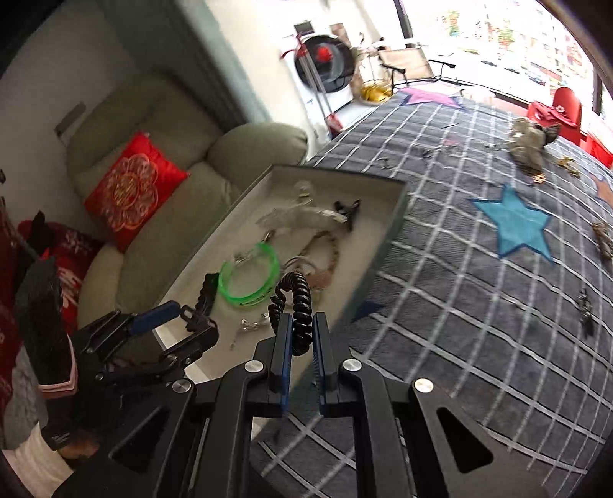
ok so pixel [150, 208] and pixel [263, 297], which one is further away from the camera in this shot Answer: pixel [150, 208]
what is distance of pixel [159, 265] to the camera
I need it in centimeters. Round it. Answer: 55
Say the depth of pixel [441, 333]. I need it in centimeters. Round it. Answer: 17
Is the camera more than 10 cm away from pixel [379, 200]? Write 1 for yes and 0 for no. Answer: 1
Let me know the depth of pixel [476, 141]. I need it in centimeters. Round it. Answer: 27
